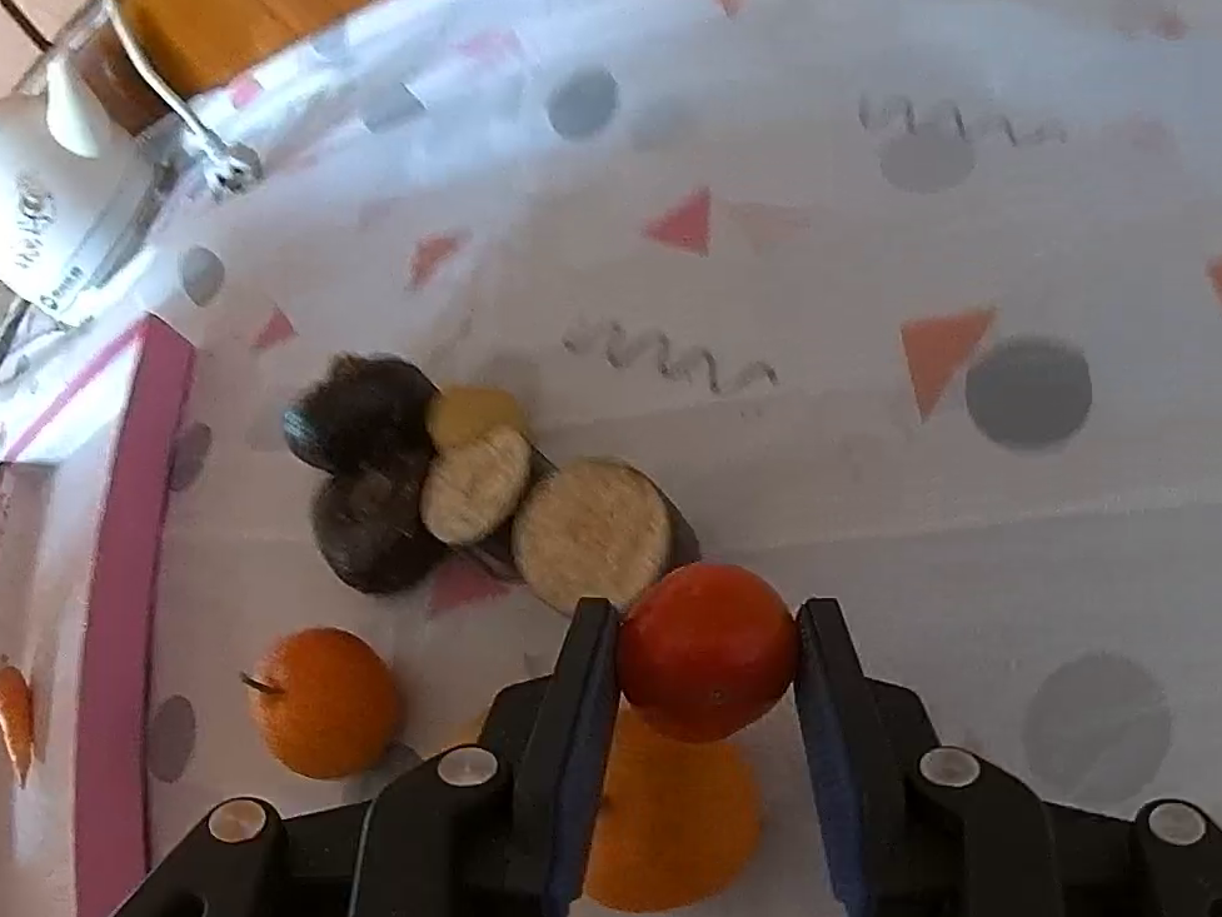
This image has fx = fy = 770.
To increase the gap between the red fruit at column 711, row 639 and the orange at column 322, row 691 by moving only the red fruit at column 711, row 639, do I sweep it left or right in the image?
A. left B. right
B
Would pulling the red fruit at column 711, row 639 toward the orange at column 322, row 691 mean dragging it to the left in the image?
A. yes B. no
A
